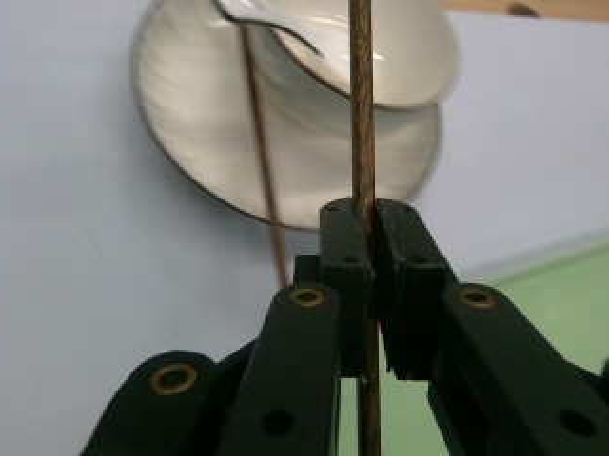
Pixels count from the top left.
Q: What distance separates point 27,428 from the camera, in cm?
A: About 17.7 centimeters from the camera.
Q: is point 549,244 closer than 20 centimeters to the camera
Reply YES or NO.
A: NO
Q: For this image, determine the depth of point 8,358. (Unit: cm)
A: Looks like 18.4 centimeters.
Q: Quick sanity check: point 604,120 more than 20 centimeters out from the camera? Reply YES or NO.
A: YES
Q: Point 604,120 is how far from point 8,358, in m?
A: Around 0.470 meters, point to point.
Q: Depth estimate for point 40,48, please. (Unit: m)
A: The depth is 0.236 meters.
